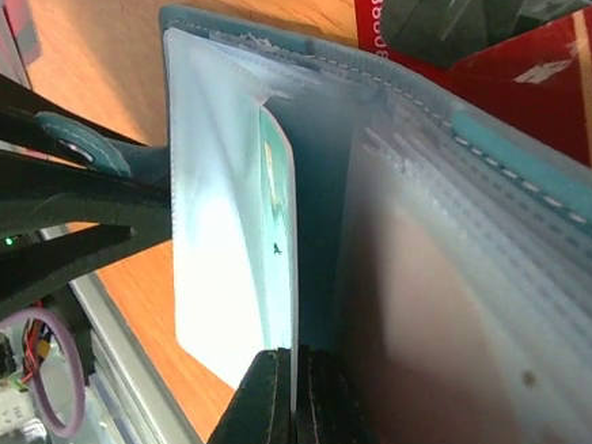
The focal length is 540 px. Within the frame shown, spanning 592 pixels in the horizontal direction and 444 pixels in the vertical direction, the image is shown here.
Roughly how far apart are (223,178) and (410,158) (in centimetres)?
5.2

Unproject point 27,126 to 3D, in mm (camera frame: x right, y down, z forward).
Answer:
(-66, -24, 130)

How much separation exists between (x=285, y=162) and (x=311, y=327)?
0.03 meters

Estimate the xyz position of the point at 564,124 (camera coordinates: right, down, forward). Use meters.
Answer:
(0.032, -0.012, 0.063)

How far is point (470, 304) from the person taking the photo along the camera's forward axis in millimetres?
75

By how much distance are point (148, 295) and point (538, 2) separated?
0.637ft

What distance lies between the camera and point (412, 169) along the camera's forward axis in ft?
0.25

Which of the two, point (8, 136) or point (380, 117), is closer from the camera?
point (380, 117)

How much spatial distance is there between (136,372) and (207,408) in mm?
95

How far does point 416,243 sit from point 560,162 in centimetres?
2.4

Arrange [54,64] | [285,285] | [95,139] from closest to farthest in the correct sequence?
[285,285] → [95,139] → [54,64]

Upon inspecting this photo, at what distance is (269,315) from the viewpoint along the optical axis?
0.12 m

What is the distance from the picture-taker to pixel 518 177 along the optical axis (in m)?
0.07

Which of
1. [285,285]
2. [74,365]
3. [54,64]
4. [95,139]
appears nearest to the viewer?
[285,285]

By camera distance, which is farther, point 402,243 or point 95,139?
point 95,139

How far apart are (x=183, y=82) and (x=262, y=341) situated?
63 millimetres

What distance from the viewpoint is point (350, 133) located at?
0.286ft

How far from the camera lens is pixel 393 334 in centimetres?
8.8

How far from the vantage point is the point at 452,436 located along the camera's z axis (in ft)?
0.27

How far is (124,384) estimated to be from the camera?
300 mm

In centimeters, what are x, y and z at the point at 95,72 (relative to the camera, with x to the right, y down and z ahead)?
(-7.5, -5.6, 19.5)

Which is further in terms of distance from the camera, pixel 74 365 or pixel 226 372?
pixel 74 365

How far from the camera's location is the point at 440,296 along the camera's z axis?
0.08m
